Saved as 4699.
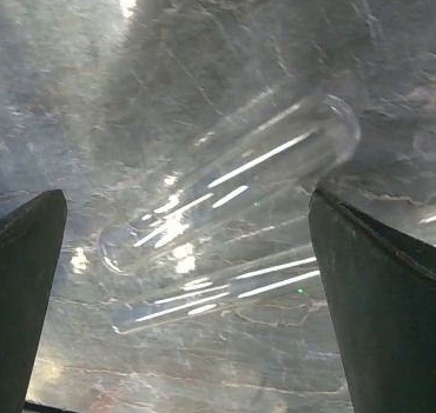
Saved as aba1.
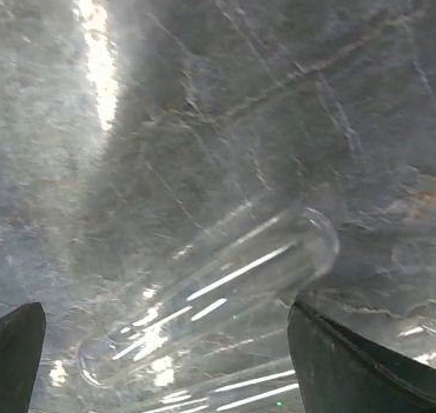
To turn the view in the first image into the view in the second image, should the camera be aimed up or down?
up
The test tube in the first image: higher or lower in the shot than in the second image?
higher
